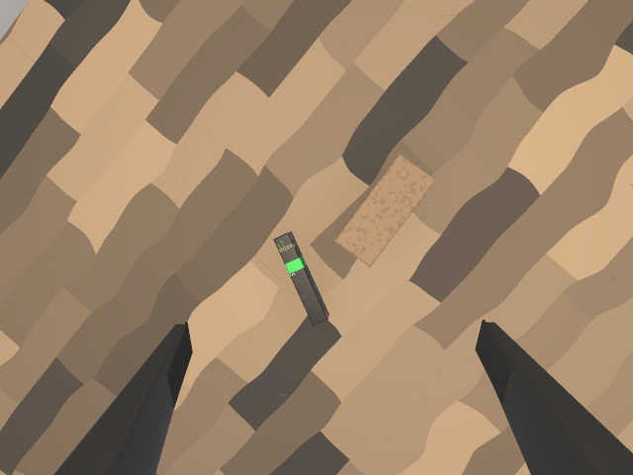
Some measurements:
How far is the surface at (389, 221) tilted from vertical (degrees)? 90
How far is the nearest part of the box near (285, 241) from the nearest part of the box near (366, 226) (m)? 0.032
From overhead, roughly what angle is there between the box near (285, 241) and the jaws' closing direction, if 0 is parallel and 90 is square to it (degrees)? 65
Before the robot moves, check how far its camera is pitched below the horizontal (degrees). 84
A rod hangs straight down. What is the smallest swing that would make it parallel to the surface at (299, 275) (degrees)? 90
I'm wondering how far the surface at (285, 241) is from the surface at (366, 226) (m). 0.087
